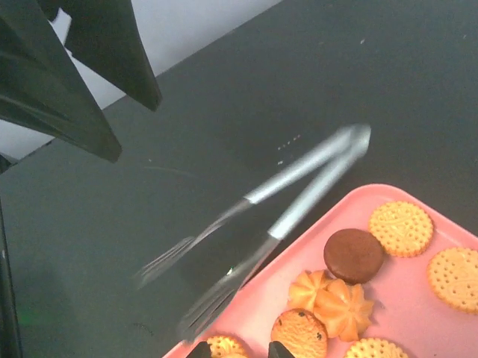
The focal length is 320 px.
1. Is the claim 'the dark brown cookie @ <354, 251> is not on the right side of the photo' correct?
No
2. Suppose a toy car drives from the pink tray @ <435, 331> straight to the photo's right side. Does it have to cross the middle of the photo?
No
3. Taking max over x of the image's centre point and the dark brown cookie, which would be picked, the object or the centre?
The object
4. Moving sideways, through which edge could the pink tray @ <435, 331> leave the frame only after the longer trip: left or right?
Left
